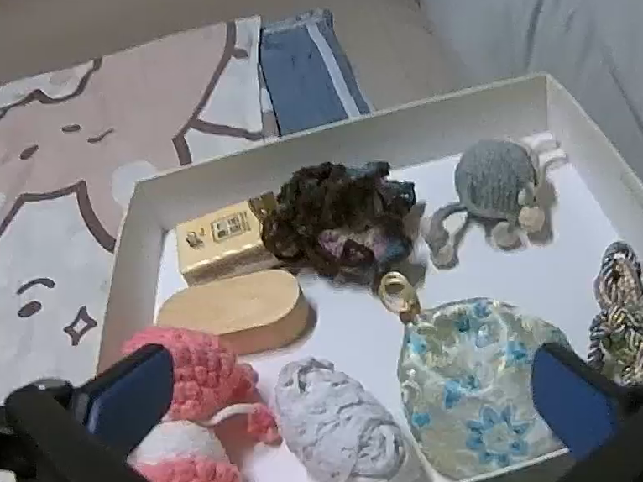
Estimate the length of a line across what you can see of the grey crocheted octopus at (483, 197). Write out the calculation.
Actual span ≈ 6.9 cm
Endpoints: (433, 213), (539, 181)
Apparent span = √((539 − 433)² + (213 − 181)²) = 111 px
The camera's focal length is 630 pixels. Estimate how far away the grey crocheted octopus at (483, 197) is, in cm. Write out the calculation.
Distance from the camera = focal length × actual span ÷ apparent span = 630 × 6.9 ÷ 111 = 39.2 cm
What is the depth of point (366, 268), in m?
0.368
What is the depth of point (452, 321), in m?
0.301
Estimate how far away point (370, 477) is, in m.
0.254
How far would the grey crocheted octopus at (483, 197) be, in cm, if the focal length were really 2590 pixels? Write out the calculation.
Distance from the camera = focal length × actual span ÷ apparent span = 2590 × 6.9 ÷ 111 = 161.0 cm
